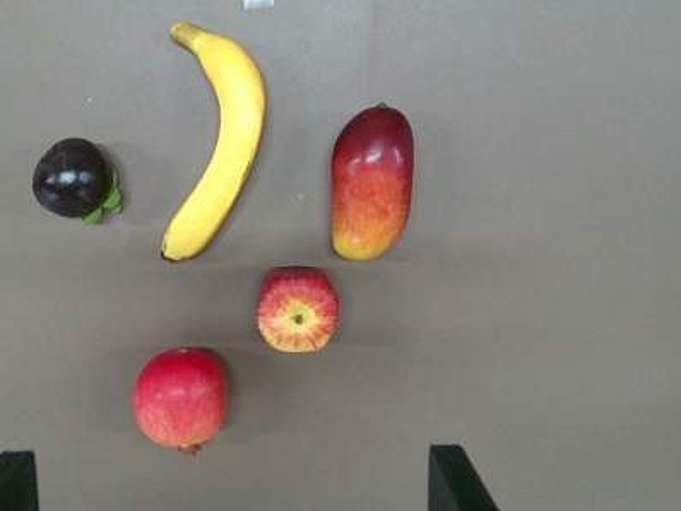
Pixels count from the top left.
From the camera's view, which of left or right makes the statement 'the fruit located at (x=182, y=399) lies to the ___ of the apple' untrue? right
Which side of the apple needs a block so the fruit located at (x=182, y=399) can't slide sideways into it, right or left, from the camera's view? left
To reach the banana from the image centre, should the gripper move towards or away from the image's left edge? towards
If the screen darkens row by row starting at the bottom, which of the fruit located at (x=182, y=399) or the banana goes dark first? the fruit
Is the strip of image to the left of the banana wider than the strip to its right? no
